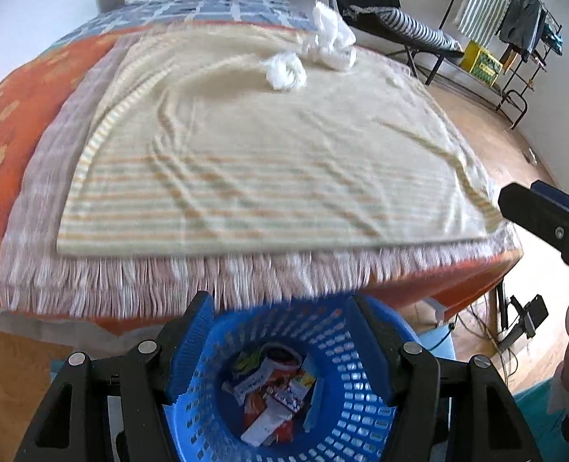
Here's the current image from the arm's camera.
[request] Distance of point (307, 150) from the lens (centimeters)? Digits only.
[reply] 23.3
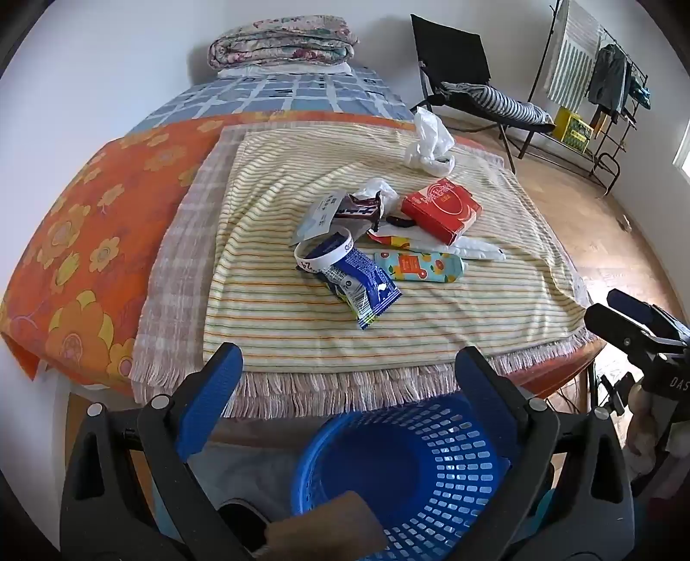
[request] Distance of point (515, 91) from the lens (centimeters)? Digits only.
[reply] 134.8
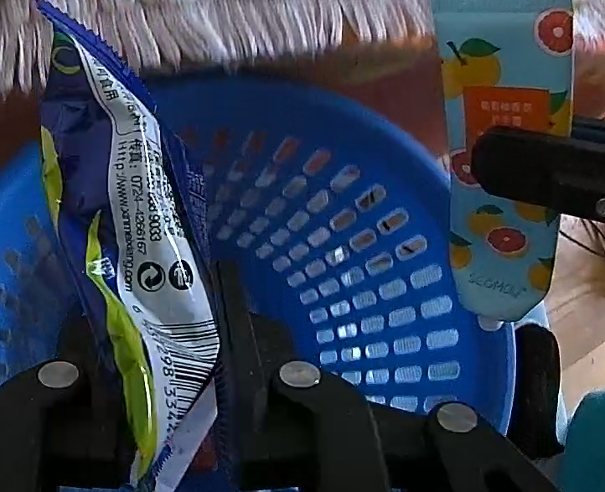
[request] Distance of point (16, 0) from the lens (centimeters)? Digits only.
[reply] 13.0
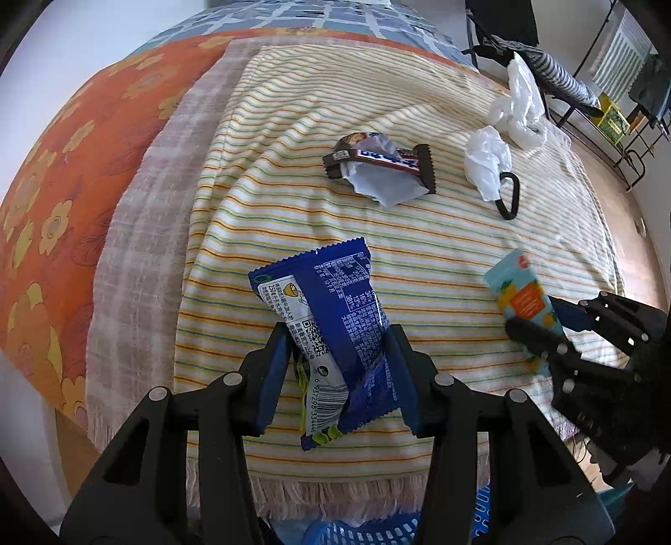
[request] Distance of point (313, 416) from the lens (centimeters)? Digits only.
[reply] 10.5
